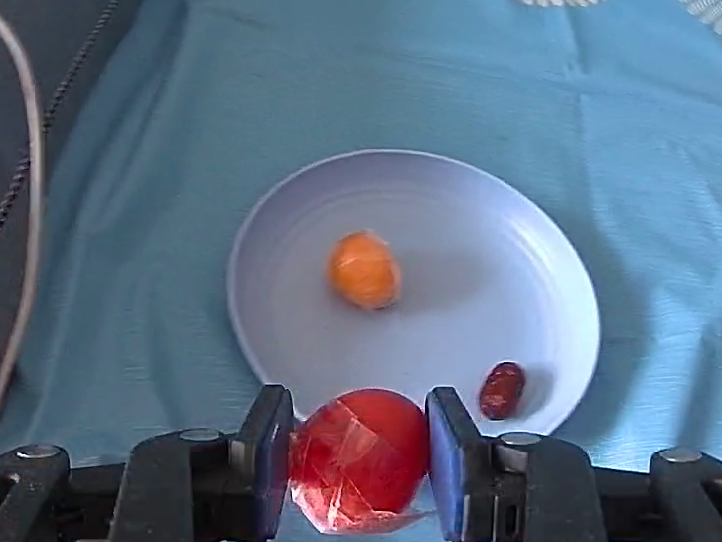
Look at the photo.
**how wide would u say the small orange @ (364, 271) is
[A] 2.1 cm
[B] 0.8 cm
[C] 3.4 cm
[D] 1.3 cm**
[C]

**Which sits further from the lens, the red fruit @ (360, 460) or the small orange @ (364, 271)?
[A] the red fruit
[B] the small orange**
[B]

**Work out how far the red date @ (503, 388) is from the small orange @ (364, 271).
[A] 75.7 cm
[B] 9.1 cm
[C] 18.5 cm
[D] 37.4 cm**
[B]

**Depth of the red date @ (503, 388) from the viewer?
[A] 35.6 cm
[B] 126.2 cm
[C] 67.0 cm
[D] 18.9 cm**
[A]

